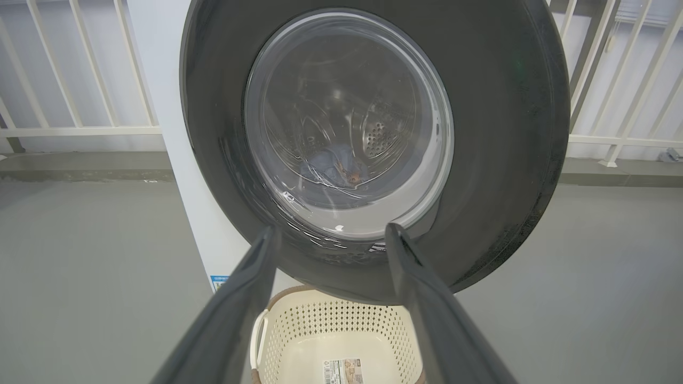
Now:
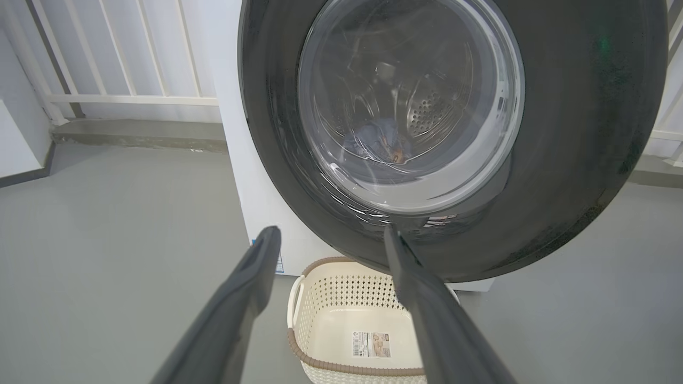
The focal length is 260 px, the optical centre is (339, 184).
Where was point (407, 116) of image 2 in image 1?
[363, 139]
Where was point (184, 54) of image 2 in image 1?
[134, 83]
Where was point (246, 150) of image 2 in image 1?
[197, 183]
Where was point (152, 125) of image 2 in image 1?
[100, 157]
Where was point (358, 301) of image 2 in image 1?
[327, 327]
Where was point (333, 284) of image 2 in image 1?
[299, 313]
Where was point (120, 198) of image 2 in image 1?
[65, 239]
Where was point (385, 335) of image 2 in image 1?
[357, 360]
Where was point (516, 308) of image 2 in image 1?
[481, 316]
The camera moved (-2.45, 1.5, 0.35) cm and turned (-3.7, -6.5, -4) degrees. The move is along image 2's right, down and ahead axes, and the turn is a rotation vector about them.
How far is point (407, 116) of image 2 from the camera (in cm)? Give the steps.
Same point in image 1: (363, 139)
Lens distortion: small
Without the rotation = (363, 139) rotated by (3.7, 6.5, 4) degrees = (398, 123)
Shift in x = 398 - 407 = -9 px, too small to triangulate
Depth by eye: about 42.6 cm
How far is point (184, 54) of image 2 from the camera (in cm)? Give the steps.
Same point in image 1: (134, 83)
Lens distortion: small
Without the rotation = (134, 83) rotated by (3.7, 6.5, 4) degrees = (181, 59)
Shift in y = 59 - 54 = 5 px, too small to triangulate
Depth by eye: about 96.2 cm
